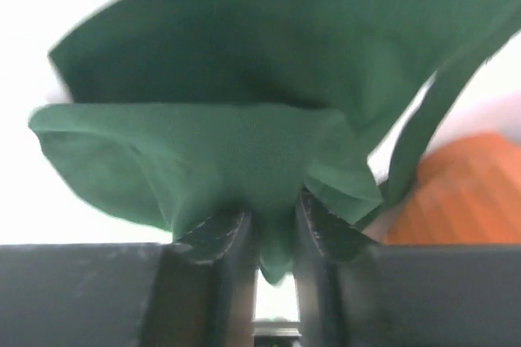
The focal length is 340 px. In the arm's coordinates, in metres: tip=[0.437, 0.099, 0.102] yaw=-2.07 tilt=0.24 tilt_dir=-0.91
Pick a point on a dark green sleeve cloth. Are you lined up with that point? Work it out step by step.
Dark green sleeve cloth: pixel (259, 165)
Where the gripper would land: (275, 180)
Offset right in the image ≈ -0.006 m
Offset up in the image ≈ 0.014 m
Image right, in the arm's axes = (cos(yaw), sin(yaw)) = (cos(-2.07), sin(-2.07)) = (-0.479, -0.878)
Image up, in the arm's axes = (-sin(yaw), cos(yaw)) = (0.878, -0.479)
Move = offset right · image right + offset up · image up = -0.006 · (-0.479, -0.878) + 0.014 · (0.878, -0.479) = (0.015, -0.001) m
Goal = tip + move = (0.437, 0.099) + (0.015, -0.001) = (0.452, 0.098) m
Distance to move = √(0.015² + (-0.001)²) = 0.015 m
Lined up (within 0.02 m)? 0.015 < 0.02, so yes
